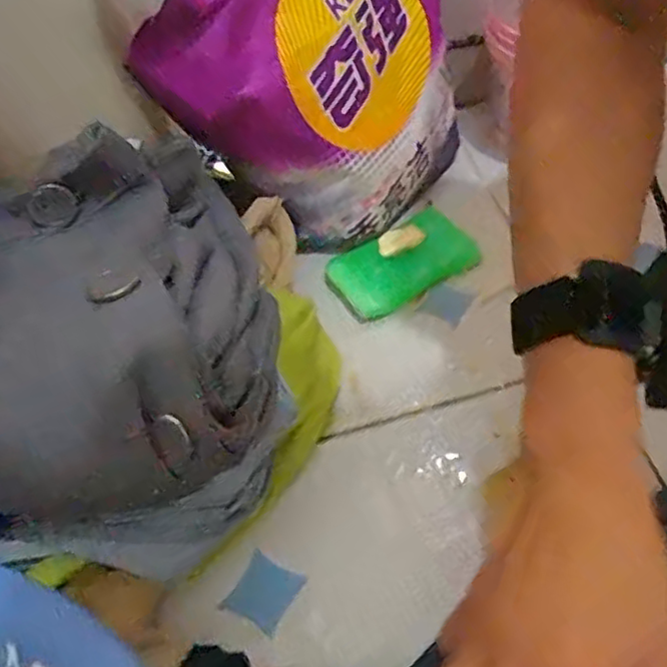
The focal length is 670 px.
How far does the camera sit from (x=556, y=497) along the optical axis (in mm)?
272

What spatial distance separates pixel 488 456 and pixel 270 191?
219mm

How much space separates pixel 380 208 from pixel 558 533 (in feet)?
0.902

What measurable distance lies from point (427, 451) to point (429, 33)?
0.284 meters

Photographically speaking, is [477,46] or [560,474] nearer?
[560,474]

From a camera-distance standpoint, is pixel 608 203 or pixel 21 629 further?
pixel 608 203

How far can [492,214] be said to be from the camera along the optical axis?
48.6 cm

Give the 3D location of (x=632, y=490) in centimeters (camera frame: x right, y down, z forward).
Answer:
(12.1, 6.3, 27.0)

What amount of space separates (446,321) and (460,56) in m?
0.252

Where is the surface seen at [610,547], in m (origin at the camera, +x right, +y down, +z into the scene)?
(0.109, 0.083, 0.265)

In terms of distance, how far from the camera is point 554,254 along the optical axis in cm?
30.9

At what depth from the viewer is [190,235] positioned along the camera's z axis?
37.3 centimetres

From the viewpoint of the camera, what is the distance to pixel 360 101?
428 millimetres

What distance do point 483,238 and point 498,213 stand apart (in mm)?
25

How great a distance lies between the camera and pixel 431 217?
493 mm

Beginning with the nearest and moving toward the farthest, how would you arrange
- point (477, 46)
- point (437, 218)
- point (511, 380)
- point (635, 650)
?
point (635, 650), point (511, 380), point (437, 218), point (477, 46)

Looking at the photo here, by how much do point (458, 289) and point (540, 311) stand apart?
0.609 ft

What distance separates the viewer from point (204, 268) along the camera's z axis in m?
0.368

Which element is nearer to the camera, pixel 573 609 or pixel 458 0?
pixel 573 609

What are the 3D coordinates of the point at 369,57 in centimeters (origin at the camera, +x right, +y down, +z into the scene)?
(2.3, -17.9, 42.2)

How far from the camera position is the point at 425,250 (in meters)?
0.479

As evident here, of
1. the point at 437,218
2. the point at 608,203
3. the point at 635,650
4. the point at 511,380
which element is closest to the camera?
the point at 635,650

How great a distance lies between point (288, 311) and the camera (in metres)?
0.417
